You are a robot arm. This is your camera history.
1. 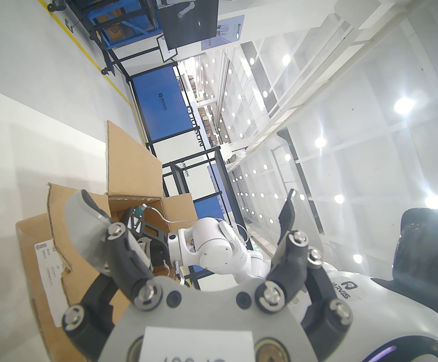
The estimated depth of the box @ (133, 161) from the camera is 0.33 m.
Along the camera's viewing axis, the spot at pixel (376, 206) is 3.71 m out.
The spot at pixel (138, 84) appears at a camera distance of 3.59 m.
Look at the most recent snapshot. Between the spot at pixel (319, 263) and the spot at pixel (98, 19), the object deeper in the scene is the spot at pixel (98, 19).
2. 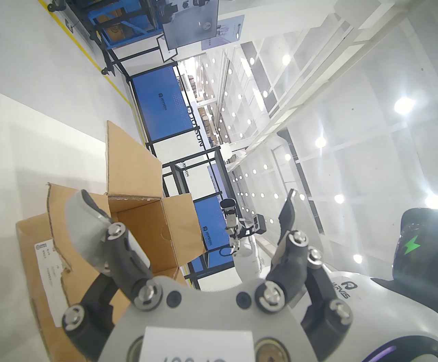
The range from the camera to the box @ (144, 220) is 0.53 m.
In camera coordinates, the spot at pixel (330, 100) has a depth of 3.96 m.
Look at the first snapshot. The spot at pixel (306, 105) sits 4.53 m from the camera.
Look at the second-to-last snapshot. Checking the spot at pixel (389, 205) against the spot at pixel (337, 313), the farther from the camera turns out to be the spot at pixel (389, 205).
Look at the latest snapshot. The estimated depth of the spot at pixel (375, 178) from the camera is 3.55 m.
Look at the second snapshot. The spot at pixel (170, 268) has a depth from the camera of 0.51 m.
